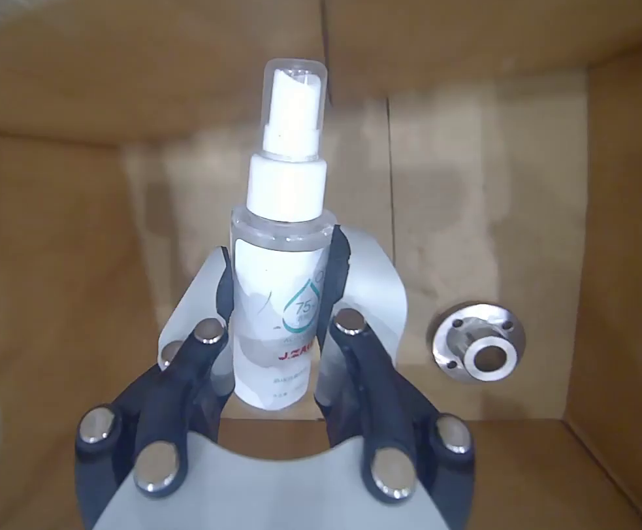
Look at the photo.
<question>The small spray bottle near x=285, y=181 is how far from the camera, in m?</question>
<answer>0.100 metres</answer>
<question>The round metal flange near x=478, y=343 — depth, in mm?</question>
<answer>195 millimetres</answer>
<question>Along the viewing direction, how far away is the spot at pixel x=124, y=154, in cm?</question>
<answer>19.9 centimetres</answer>
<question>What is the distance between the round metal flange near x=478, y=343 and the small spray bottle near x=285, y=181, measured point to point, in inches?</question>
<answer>6.2 inches</answer>
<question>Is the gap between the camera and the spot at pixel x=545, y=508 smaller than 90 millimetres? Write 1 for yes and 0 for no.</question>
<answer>0</answer>
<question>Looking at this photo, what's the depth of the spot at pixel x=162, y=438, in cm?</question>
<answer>5.9 centimetres</answer>
